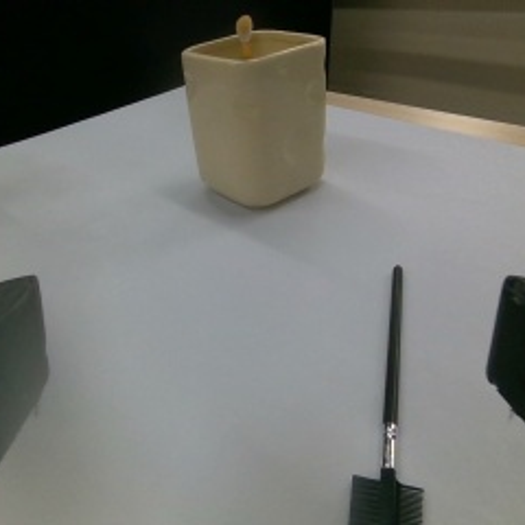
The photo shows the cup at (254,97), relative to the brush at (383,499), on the left.
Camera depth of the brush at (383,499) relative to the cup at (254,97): closer.
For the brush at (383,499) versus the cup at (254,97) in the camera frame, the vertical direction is down.
